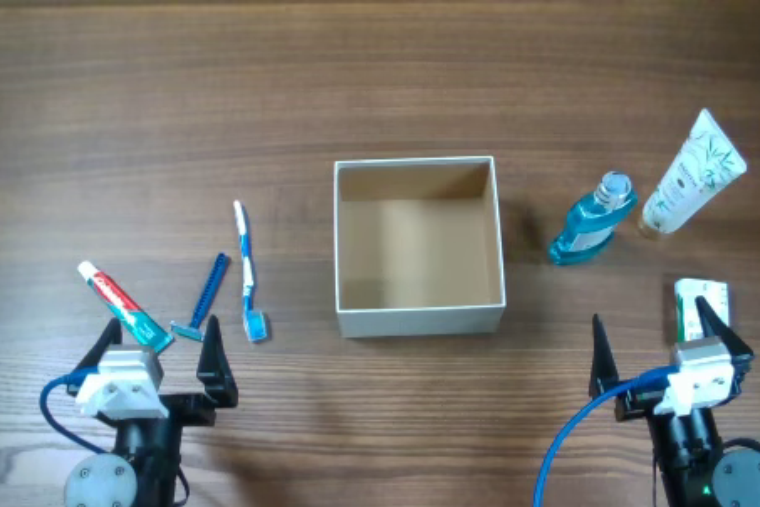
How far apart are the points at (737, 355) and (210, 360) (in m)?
0.474
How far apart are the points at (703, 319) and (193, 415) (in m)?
0.491
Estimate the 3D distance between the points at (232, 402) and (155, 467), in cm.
9.8
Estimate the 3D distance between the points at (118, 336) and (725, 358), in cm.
57.8
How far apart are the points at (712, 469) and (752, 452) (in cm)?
3.5
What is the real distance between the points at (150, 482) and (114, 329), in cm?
18.9
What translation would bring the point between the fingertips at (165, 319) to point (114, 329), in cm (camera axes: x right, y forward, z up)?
-4.8, -0.4, -1.0
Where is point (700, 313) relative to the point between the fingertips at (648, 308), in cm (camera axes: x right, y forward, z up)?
4.9, -0.3, -0.5
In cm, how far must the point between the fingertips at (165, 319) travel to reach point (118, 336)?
5.0
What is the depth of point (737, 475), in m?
0.589
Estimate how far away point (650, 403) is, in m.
0.680
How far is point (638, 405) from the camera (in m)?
0.681
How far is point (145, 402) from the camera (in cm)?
68.5
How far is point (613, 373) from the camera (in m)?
0.693
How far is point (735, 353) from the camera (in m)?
0.684
